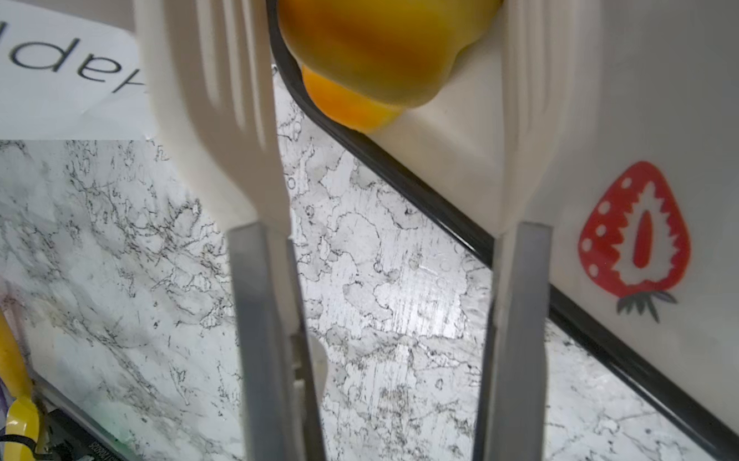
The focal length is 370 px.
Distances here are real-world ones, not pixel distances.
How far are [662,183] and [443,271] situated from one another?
0.262 feet

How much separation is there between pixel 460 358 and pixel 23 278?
17.17 inches

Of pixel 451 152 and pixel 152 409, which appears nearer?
pixel 451 152

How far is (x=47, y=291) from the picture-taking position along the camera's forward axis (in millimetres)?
364

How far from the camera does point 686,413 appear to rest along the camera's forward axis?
0.10 m

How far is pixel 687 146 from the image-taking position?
0.10 m

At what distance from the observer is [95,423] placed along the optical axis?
37.3 cm

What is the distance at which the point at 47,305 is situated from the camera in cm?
37.1

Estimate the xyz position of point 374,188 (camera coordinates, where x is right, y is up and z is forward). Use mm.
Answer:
(3, 17, 162)

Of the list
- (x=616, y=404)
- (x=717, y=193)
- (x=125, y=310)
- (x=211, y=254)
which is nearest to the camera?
(x=717, y=193)

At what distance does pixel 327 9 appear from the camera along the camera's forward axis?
103mm

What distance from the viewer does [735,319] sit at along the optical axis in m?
0.10

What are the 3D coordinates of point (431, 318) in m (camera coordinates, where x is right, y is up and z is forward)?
(0.027, -0.036, 0.158)

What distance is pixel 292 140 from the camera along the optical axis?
180mm

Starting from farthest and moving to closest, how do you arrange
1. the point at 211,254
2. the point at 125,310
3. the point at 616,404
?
the point at 125,310 → the point at 211,254 → the point at 616,404

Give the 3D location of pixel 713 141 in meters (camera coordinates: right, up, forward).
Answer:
(0.096, 0.023, 0.096)

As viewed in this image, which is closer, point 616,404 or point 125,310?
point 616,404

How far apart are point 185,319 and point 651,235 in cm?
26.2

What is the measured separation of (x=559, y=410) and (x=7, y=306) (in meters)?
0.54

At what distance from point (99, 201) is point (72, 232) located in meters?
0.06

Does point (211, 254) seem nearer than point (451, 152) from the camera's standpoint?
No

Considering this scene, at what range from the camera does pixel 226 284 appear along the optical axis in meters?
0.23

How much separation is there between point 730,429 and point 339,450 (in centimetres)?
17.2
